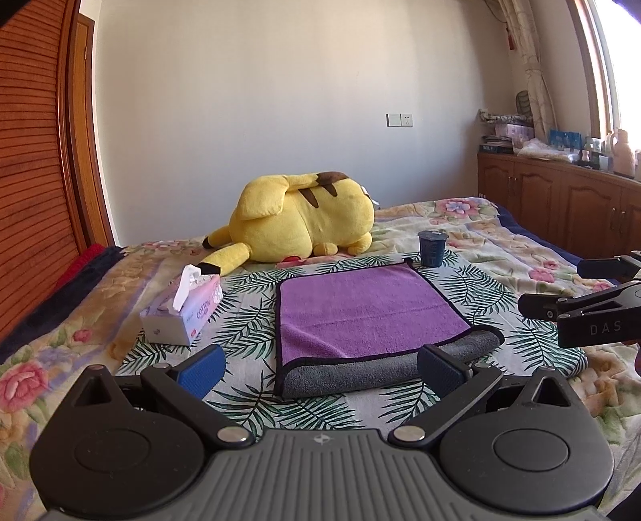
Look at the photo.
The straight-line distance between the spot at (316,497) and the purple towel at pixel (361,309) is 432 millimeters.
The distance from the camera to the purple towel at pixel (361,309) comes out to 470 millimeters.
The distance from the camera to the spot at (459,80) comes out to 1487 millimeters.
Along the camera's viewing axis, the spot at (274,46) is 1314 millimeters out.
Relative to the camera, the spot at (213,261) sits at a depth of 640 millimeters.
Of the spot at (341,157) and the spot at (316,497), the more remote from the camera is the spot at (341,157).
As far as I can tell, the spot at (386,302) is 479 millimeters from the camera.
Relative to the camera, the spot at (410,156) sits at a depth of 1680 millimeters.
